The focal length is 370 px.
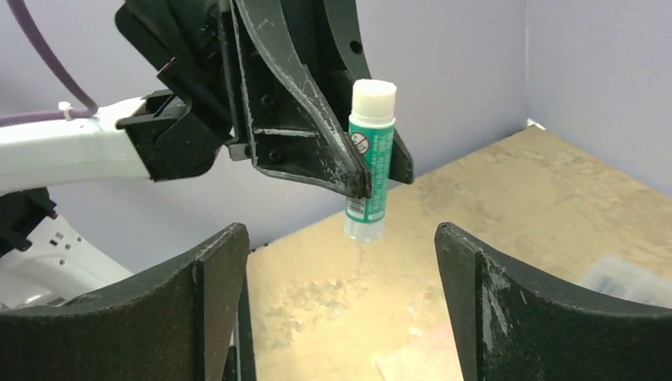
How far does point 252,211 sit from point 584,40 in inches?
27.71

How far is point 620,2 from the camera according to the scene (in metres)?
0.53

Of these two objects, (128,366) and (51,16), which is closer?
(128,366)

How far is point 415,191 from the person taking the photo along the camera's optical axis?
2.531 ft

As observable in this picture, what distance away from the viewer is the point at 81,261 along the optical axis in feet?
1.41

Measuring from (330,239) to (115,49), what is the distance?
1.611ft

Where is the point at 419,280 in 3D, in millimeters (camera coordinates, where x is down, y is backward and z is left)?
(147, -600, -137)

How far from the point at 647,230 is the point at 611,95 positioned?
0.23m

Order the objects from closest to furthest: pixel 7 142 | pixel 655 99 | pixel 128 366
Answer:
pixel 128 366, pixel 7 142, pixel 655 99

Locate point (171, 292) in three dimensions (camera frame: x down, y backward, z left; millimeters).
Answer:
(24, -87, 39)

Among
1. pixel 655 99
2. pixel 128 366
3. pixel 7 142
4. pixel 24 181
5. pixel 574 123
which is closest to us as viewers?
pixel 128 366

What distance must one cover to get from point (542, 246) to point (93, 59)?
2.496ft

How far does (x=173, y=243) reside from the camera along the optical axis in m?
0.80

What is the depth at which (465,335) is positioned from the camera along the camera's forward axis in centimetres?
10.7

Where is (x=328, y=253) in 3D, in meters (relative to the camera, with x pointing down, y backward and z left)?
(0.123, -0.719, 0.015)

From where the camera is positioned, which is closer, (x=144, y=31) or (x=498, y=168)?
(x=144, y=31)

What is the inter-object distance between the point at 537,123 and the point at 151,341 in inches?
36.05

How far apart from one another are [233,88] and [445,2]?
1.990ft

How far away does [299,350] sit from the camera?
22.64 inches

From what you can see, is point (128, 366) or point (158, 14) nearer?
point (128, 366)

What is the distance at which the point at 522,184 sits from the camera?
68.7 cm

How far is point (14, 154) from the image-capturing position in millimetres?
313

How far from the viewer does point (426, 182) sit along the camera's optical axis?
78.2 cm
